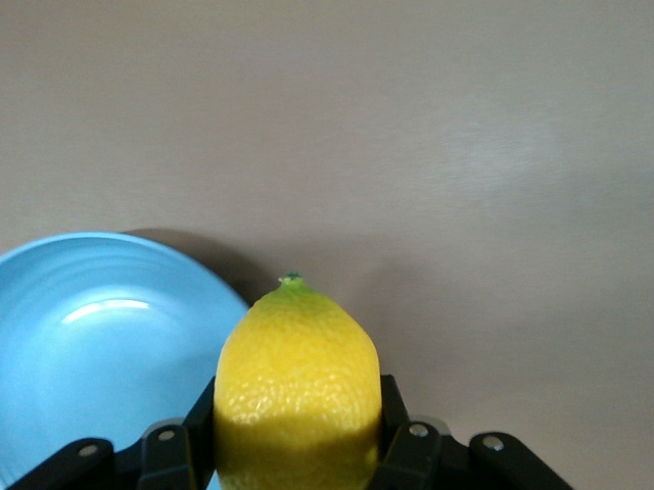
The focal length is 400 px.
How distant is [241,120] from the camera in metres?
0.210

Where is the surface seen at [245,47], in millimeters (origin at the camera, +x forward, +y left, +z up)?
(208, 44, 105)

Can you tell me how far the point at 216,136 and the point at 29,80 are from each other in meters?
0.111

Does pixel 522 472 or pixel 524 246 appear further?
pixel 524 246

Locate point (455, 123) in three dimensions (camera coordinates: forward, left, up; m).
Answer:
(0.202, -0.065, 0.064)

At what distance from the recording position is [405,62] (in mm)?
202

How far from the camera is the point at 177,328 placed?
211 millimetres

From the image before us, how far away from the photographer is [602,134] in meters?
0.197

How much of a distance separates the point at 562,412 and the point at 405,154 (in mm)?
159

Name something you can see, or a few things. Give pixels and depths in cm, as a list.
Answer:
- lemon [296, 393]: 11.0 cm

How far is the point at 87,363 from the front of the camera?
218 mm

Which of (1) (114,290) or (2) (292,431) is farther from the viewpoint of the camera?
(1) (114,290)

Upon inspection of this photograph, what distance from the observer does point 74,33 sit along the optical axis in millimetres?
214

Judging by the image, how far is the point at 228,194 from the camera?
213 millimetres

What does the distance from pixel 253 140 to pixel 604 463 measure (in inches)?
9.92

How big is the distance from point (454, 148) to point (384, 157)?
36 millimetres

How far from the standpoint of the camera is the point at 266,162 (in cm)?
21.0

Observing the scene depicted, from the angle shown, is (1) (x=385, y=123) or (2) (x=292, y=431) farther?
(1) (x=385, y=123)
